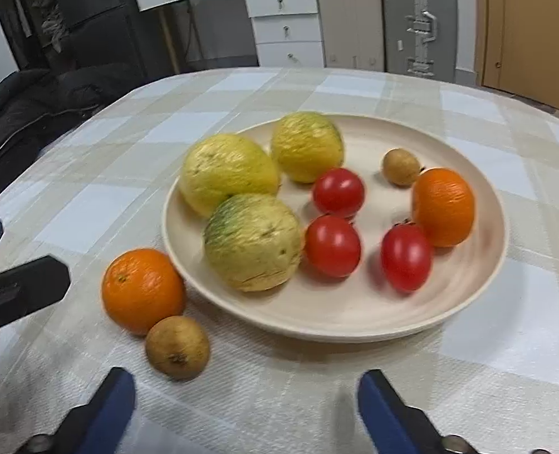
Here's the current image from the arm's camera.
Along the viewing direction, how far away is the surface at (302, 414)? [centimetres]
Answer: Maybe 12.6 cm.
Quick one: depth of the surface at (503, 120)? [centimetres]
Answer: The camera is 33.1 cm from the surface at (503, 120).
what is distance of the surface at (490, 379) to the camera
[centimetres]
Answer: Estimated at 12.6 cm.
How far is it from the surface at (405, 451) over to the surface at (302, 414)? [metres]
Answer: I'd say 0.068 m.
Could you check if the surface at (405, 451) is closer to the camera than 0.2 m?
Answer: yes
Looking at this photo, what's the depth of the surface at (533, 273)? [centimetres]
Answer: It's about 16.7 cm away.
